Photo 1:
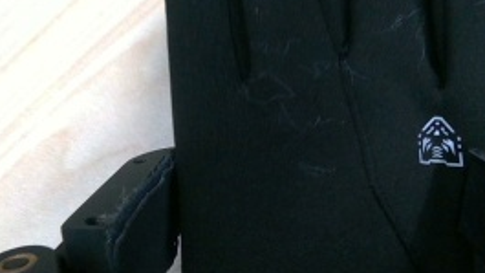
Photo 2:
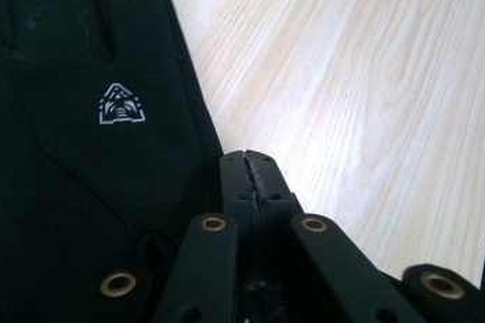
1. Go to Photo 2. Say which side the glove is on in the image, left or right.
Left.
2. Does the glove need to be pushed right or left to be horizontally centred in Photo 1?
Left.
